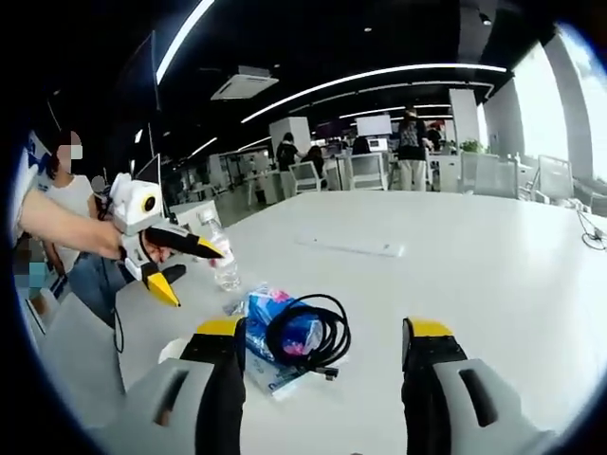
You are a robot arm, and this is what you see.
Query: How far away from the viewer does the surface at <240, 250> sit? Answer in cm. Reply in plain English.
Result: 57 cm from the camera.
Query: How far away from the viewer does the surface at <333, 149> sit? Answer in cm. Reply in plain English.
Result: 348 cm from the camera.
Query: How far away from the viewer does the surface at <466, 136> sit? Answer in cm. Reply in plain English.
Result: 377 cm from the camera.
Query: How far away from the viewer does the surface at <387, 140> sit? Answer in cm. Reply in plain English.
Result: 305 cm from the camera.
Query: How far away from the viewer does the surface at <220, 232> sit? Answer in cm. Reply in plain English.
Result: 36 cm from the camera.
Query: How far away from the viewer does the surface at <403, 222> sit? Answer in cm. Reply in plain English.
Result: 56 cm from the camera.
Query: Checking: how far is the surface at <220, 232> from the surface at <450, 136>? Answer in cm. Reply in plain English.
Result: Roughly 602 cm in a straight line.
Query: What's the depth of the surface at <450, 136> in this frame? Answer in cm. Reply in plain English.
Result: Close to 418 cm.
